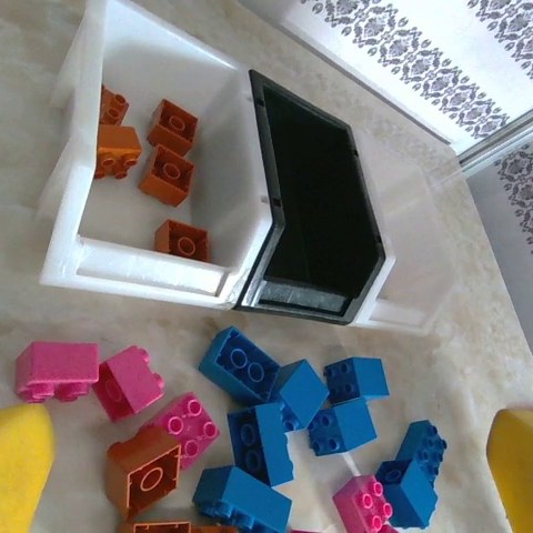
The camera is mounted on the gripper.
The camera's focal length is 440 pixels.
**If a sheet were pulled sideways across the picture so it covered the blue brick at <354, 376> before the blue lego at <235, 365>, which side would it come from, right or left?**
right

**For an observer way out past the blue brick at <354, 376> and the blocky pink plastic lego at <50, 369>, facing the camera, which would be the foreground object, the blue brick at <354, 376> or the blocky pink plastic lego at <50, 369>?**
the blue brick

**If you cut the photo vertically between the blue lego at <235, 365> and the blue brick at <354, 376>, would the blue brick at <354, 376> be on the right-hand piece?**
yes

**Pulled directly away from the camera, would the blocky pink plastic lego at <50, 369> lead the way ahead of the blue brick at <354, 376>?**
no

